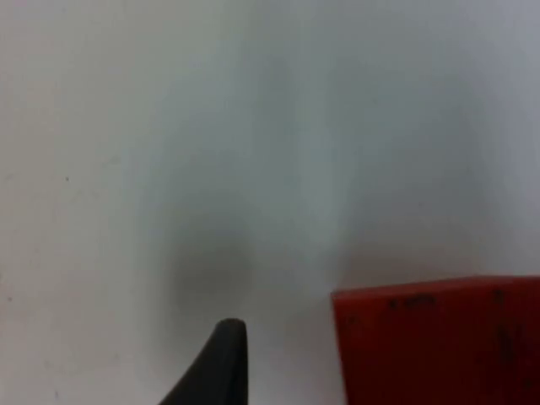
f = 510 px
measured depth of the spot at pixel (233,43): 180 mm.
the spot at pixel (283,333) or the spot at pixel (146,43) nearer camera: The spot at pixel (283,333).
the spot at pixel (225,246) depth value: 167 mm.
Euclidean the spot at pixel (146,43)–the spot at pixel (363,166): 89 mm.
straight-line distance the spot at pixel (233,43) to the spot at pixel (326,171): 57 mm.
the spot at pixel (326,171) distance from viewpoint: 168 mm.
depth of the spot at pixel (363,166): 168 mm.
the spot at pixel (531,216) observed depth: 159 mm.
